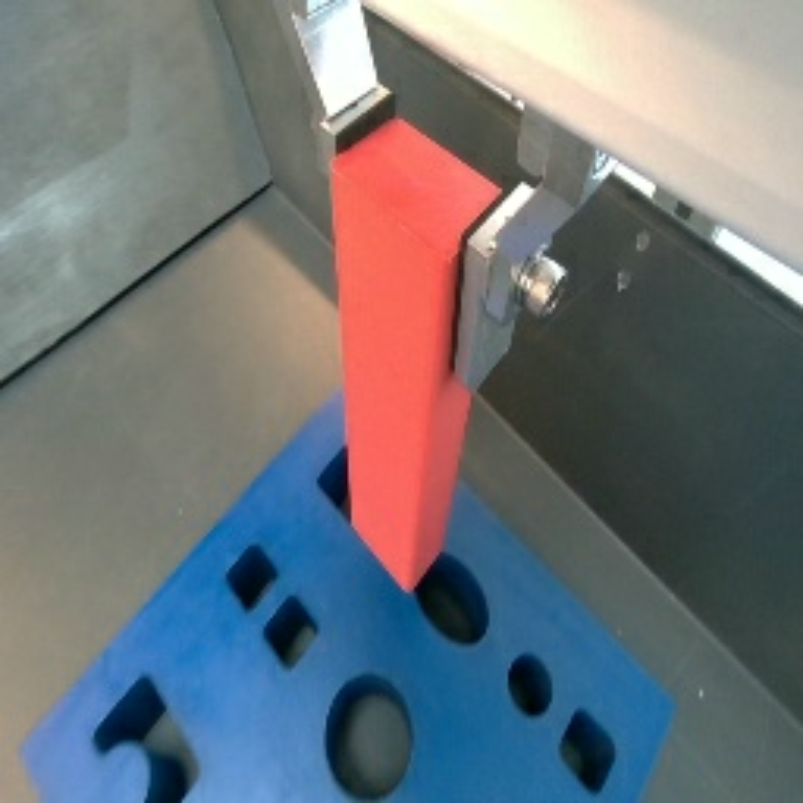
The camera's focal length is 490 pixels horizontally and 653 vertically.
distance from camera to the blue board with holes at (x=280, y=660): 28.8cm
